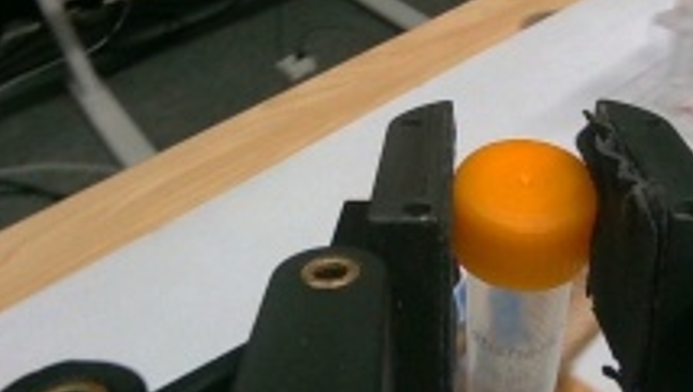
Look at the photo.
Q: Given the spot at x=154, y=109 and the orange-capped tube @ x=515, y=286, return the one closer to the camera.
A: The orange-capped tube @ x=515, y=286, I think.
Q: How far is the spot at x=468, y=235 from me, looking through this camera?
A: It's roughly 8.7 centimeters from the lens.
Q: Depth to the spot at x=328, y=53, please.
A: Approximately 176.5 centimeters.
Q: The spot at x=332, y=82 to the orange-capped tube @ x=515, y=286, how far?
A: Approximately 48.3 centimeters.
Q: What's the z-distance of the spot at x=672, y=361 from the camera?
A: I'd estimate 7.4 centimeters.
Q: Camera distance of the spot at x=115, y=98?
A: Depth: 177.2 centimeters.
